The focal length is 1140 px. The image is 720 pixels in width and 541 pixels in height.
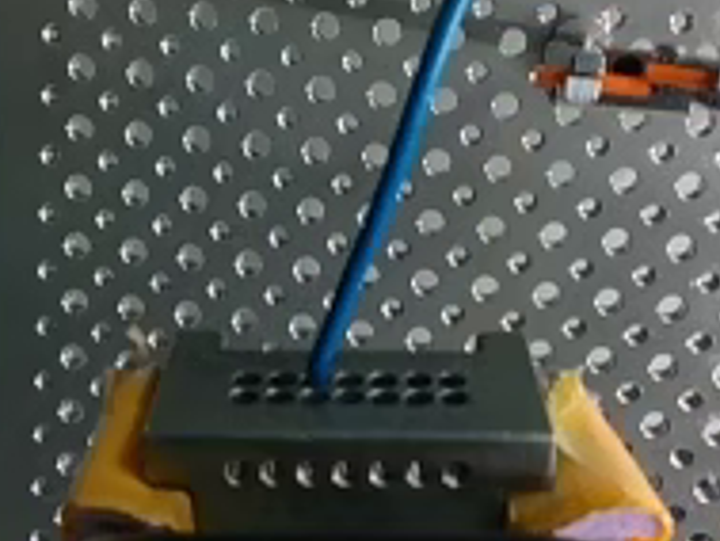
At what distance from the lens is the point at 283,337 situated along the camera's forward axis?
0.390m

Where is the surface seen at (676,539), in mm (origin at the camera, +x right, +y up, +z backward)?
(107, -91, -393)

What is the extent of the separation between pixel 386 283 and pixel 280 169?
5.2cm

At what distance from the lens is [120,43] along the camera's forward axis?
373 mm

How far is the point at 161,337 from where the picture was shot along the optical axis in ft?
1.292

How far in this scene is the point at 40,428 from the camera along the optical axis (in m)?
0.407

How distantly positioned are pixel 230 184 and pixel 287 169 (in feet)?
0.065

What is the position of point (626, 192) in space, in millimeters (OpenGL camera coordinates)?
(85, 25, -368)

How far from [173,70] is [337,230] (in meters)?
0.075

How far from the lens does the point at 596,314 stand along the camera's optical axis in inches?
14.87

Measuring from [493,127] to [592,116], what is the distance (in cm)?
3.1

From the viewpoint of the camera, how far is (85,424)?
0.404 m

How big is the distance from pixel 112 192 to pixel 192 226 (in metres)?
0.029

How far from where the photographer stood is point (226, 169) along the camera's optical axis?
38.1 centimetres

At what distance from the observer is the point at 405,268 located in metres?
0.380

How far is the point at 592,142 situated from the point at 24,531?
0.243 m

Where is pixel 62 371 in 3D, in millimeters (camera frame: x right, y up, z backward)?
(-104, -35, -401)

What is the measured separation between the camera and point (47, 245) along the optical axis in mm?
390

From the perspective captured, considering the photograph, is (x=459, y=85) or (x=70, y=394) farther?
(x=70, y=394)

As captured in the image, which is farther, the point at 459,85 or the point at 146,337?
the point at 146,337
